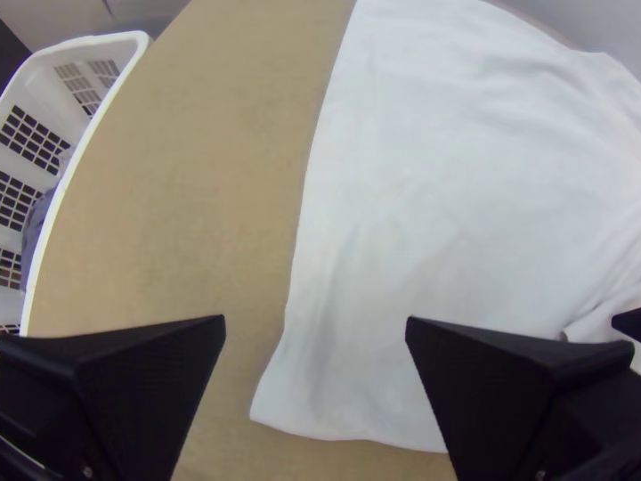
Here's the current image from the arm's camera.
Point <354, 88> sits 23 centimetres from the camera.
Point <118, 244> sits 21 centimetres from the camera.
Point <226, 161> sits 22 centimetres from the camera.
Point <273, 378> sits 18 centimetres from the camera.
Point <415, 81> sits 24 centimetres from the camera.
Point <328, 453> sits 17 centimetres from the camera.
